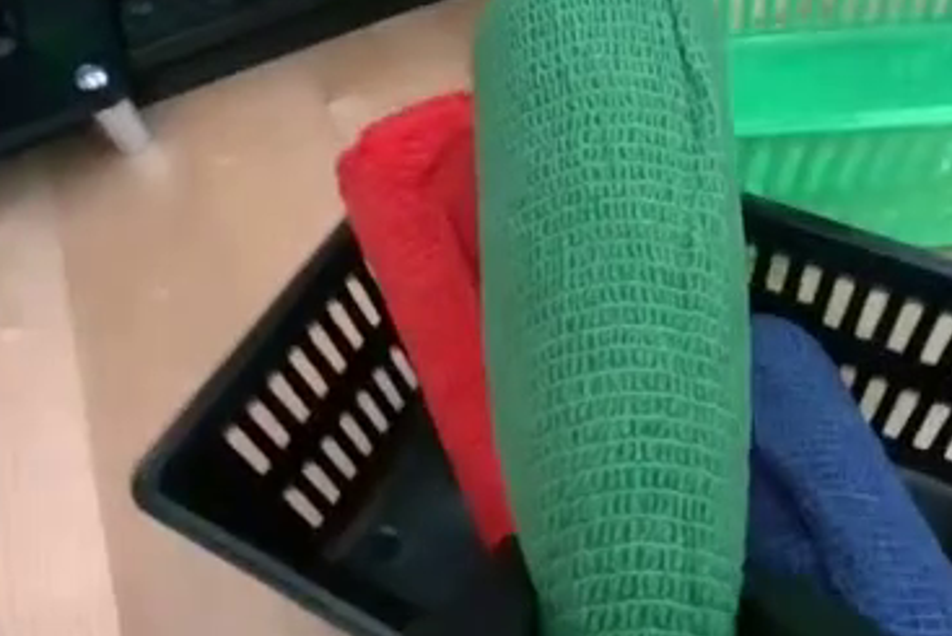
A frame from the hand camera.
from the fingertips, is the green cylinder under 3 in away -> yes
from the fingertips, is the black basket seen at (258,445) under 2 in away -> no
